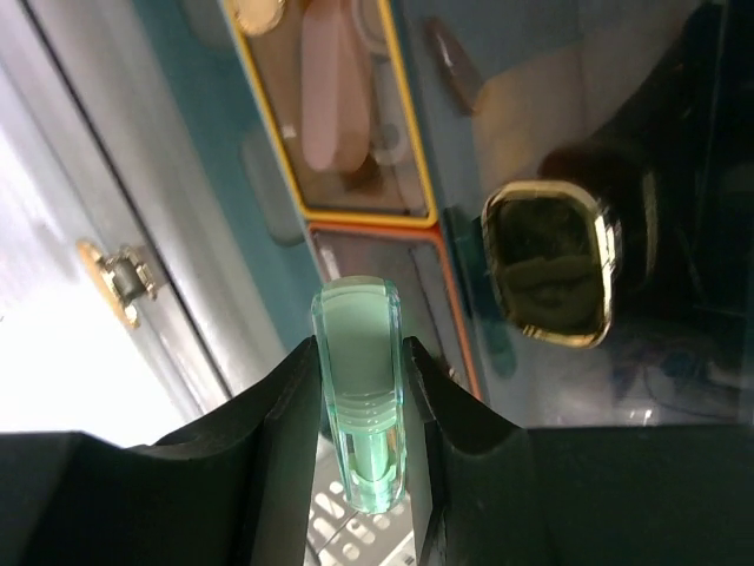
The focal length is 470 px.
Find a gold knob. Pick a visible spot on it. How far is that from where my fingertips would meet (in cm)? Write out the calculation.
Where the fingertips would meet: at (363, 346), depth ≈ 14.9 cm
Gold knob: at (121, 276), depth ≈ 17.3 cm
Forward = object depth - fingertip depth = 17.3 - 14.9 = 2.4 cm
Right of the fingertips ≈ -9.1 cm
Down from the fingertips ≈ -2.3 cm
Distance = √(forward² + right² + down²) = √(2.4² + (-9.1)² + (-2.3)²) = 9.7 cm
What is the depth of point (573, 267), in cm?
9.8
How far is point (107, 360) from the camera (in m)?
0.222
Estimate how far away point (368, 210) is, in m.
0.157
